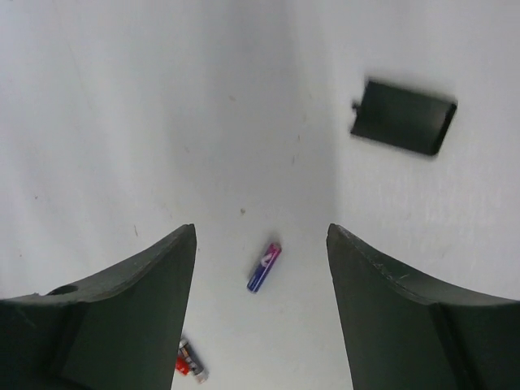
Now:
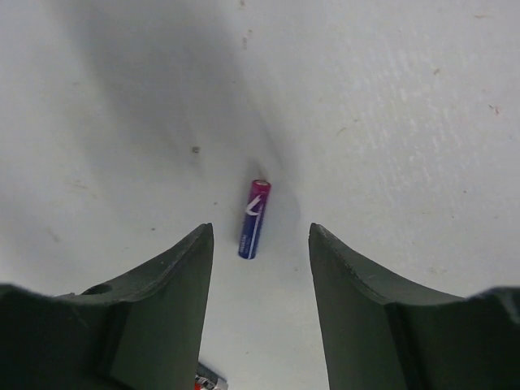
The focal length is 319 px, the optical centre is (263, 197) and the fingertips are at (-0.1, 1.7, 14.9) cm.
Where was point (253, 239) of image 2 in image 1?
[259, 280]
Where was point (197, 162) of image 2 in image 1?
[241, 218]
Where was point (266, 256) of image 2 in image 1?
[269, 294]
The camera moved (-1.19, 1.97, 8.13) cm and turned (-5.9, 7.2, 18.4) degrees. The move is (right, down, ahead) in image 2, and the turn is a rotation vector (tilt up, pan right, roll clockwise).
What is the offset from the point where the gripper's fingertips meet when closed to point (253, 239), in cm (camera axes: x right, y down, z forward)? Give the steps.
Same point in image 1: (259, 280)
Lens distortion: small
Without the rotation = (259, 280) rotated by (5.9, -7.2, -18.4) degrees = (241, 250)
Parallax in x = 241 − 253 = -12 px
Pixels from centre = 241 − 263 = -22 px
Depth = (focal length × move right − pixels from centre × move ahead) ÷ parallax = (319 × (-1.19) − (-22) × 8.13) ÷ (-12) = (-379.61 − (-178.86)) ÷ (-12) = -200.75 ÷ (-12) = 16.7 cm
Right of the camera = (x − centre x) × depth ÷ focal length = (253 − 263) × 16.7 ÷ 319 = -0.5 cm
Down from the camera = (y − centre y) × depth ÷ focal length = (239 − 197) × 16.7 ÷ 319 = 2.2 cm
From the fingertips = (right, down, depth) − fingertips = (-0.5, 2.2, 16.7) − (-0.1, 1.7, 14.9) = (-0.4, 0.5, 1.8) cm
Would closing now pinch that exact spot? maybe
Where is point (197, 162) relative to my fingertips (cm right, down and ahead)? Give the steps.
Same point in image 1: (241, 218)
Lens distortion: small
Without the rotation = (241, 218) rotated by (5.9, -7.2, -18.4) degrees = (204, 198)
Parallax in y = 198 − 162 = 36 px
Pixels from centre = 198 − 197 = 1 px
Depth = (focal length × move down − pixels from centre × move ahead) ÷ parallax = (319 × 1.97 − 1 × 8.13) ÷ 36 = (628.43 − 8.13) ÷ 36 = 620.3 ÷ 36 = 17.2 cm
Right of the camera = (x − centre x) × depth ÷ focal length = (197 − 263) × 17.2 ÷ 319 = -3.6 cm
Down from the camera = (y − centre y) × depth ÷ focal length = (162 − 197) × 17.2 ÷ 319 = -1.9 cm
From the fingertips = (right, down, depth) − fingertips = (-3.6, -1.9, 17.2) − (-0.1, 1.7, 14.9) = (-3.5, -3.6, 2.3) cm
Would closing now pinch that exact spot? no
